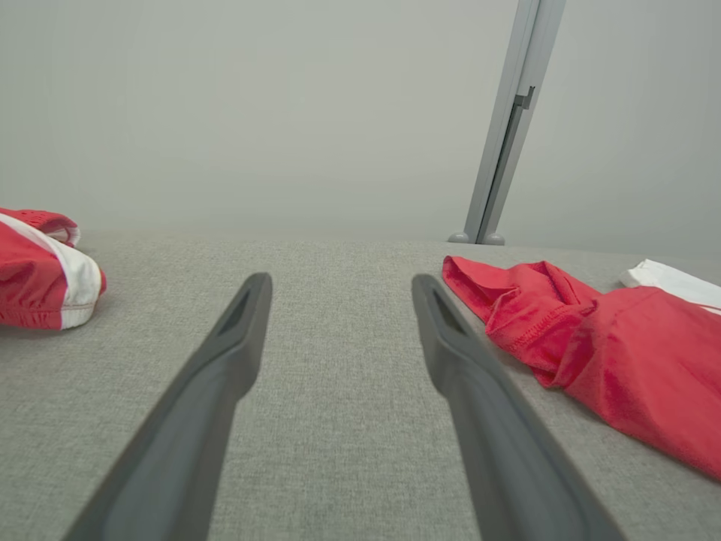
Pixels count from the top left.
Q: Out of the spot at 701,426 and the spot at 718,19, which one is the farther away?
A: the spot at 718,19
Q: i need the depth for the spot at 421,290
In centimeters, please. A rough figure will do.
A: 10 centimeters
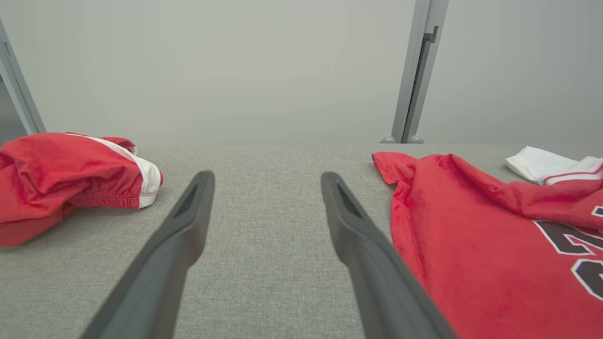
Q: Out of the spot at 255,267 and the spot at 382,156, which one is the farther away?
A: the spot at 382,156
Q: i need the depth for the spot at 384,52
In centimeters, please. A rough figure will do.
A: 62 centimeters
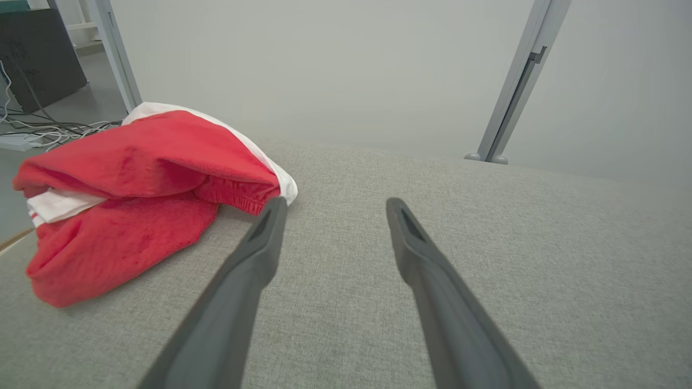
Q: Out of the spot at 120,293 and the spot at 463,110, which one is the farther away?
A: the spot at 463,110
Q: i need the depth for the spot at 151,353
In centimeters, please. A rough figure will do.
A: 17 centimeters
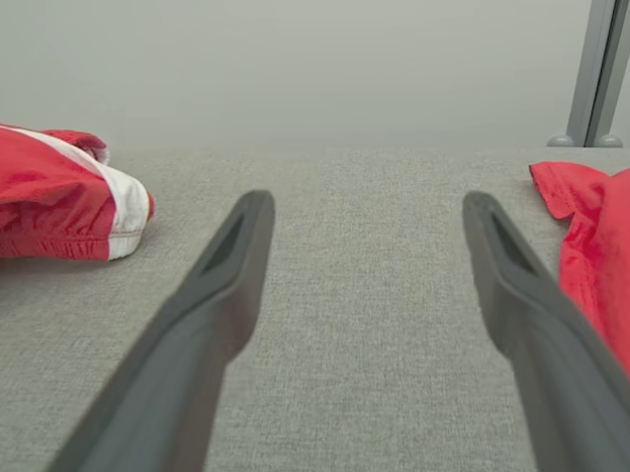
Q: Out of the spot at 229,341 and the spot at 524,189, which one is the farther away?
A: the spot at 524,189
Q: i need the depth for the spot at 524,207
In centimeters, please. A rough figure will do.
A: 32 centimeters
